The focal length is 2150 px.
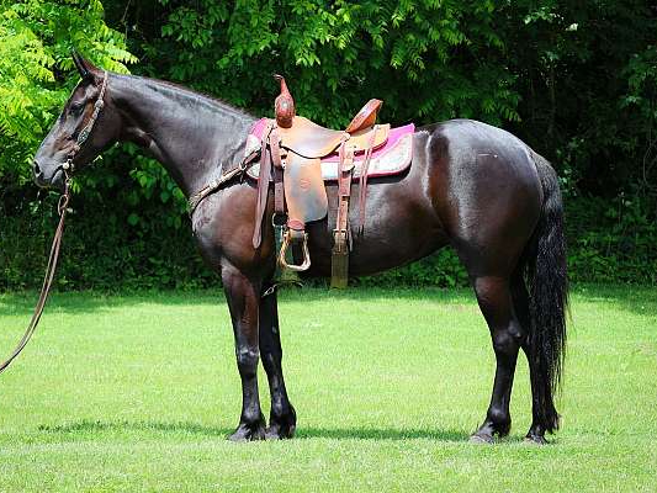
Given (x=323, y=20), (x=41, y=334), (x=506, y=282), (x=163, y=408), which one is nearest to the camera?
(x=506, y=282)

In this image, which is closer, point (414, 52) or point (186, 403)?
point (186, 403)

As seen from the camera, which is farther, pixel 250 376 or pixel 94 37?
pixel 94 37

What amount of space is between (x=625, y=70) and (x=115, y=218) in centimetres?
818

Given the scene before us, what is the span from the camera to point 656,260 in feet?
114

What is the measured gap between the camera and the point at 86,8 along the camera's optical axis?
2959cm

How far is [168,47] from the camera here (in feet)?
109

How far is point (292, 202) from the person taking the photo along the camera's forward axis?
13.0 m

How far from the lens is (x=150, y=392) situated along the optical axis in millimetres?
18353

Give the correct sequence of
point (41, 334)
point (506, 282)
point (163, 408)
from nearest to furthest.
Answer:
point (506, 282)
point (163, 408)
point (41, 334)

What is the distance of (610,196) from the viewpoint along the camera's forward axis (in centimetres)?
3718

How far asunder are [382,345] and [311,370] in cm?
309

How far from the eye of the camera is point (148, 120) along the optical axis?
45.1ft

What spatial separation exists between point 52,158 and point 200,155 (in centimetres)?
93

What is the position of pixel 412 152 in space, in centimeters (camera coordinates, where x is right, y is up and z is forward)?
(51, 57, 1307)

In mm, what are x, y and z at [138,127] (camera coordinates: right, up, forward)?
(-1217, 763, 13802)

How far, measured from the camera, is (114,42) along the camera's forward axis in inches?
1114

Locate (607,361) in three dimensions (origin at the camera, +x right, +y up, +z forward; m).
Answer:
(2.81, -1.16, 21.70)

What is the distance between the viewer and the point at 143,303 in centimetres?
3068

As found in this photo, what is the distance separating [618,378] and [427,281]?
1519cm

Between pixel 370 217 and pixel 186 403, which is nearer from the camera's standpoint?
pixel 370 217

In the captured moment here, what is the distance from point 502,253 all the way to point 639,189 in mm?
23550

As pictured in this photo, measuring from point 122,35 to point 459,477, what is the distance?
18711mm
